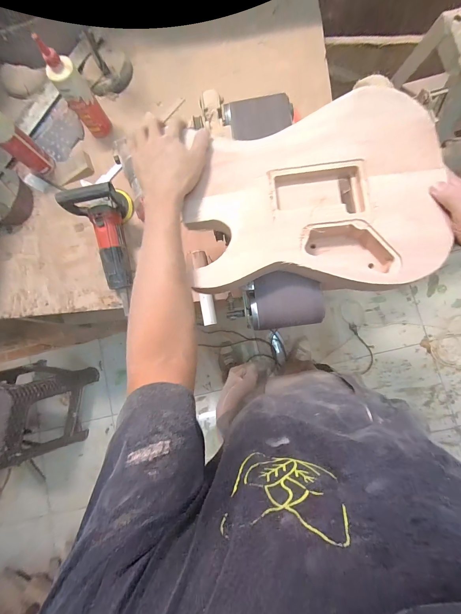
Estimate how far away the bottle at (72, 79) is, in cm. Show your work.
Opposite edges: (32, 34), (109, 134)
Real size ≈ 31.6 cm
Size in the image = √((109 - 32)² + (134 - 34)²) = 126 px
Focal length ≈ 280 px
Depth = focal length · real size / size in the image = 280 · 31.6 / 126 = 70.2 cm
